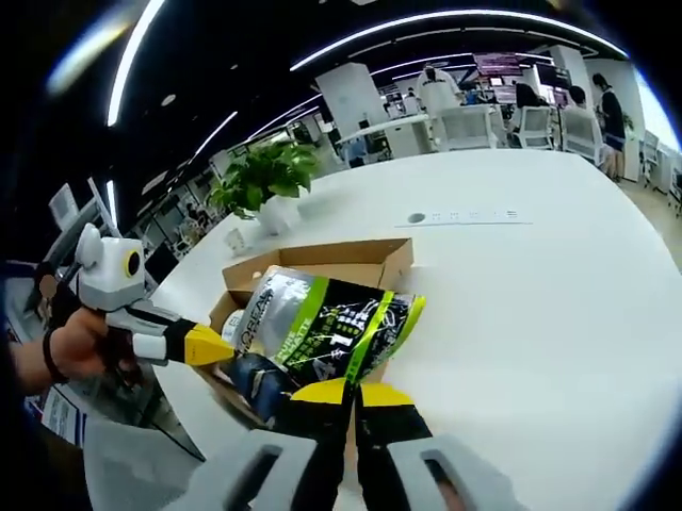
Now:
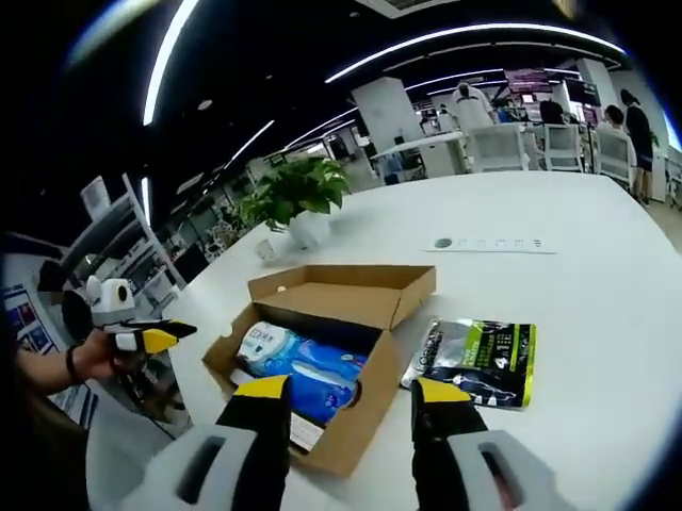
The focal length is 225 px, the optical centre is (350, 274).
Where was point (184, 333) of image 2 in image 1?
moved
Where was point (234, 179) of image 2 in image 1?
[199, 174]
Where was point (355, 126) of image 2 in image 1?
[319, 112]
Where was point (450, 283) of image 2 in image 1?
[427, 256]
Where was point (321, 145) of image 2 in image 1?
[284, 133]
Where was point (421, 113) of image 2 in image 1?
[386, 97]
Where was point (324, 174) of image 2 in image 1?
[292, 158]
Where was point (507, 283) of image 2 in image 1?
[485, 252]
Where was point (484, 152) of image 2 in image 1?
[451, 133]
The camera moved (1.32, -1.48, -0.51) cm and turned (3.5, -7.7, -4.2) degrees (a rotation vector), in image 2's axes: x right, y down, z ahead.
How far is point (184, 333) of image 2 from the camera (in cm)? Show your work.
Match in image 1: it moved, so can't triangulate
Depth ≈ 24.0 cm
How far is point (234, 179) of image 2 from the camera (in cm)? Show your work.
Match in image 1: (199, 174)
Lens distortion: too large to triangulate
Depth ≈ 570.5 cm
